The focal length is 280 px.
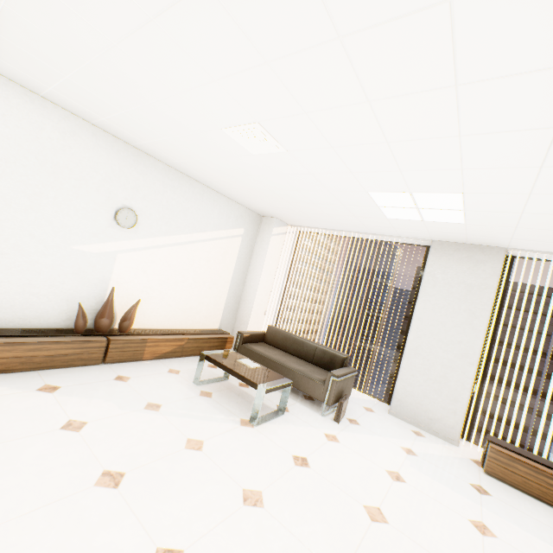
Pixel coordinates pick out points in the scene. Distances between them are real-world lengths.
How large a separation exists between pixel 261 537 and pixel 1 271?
145 inches

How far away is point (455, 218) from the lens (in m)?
3.46

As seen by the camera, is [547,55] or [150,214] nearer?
[547,55]

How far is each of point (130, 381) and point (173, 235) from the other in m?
2.33

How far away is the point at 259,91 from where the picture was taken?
203 cm

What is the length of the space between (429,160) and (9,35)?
3.49m

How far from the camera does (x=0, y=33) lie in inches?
84.0

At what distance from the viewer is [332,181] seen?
10.9 feet

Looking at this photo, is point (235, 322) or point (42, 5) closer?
point (42, 5)

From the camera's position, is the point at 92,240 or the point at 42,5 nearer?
the point at 42,5

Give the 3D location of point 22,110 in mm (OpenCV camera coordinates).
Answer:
(-2732, -1786, 2969)

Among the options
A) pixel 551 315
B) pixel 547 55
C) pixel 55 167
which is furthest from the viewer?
pixel 551 315

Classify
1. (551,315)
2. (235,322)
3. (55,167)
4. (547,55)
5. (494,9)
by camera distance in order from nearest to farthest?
1. (494,9)
2. (547,55)
3. (55,167)
4. (235,322)
5. (551,315)

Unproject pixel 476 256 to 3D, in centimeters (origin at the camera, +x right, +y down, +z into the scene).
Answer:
(309, -31, 427)

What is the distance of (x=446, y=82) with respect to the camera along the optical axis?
155 centimetres

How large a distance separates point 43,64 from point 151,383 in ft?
11.3

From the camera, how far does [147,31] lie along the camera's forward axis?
1740 mm

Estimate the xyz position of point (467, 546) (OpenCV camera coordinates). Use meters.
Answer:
(1.54, 2.18, 2.23)

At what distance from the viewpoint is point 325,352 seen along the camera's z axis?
4676 mm

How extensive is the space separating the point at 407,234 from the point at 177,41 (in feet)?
13.8

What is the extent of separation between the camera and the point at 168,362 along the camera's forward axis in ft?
14.4

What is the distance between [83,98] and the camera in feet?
9.31

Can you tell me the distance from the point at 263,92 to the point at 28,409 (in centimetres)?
336
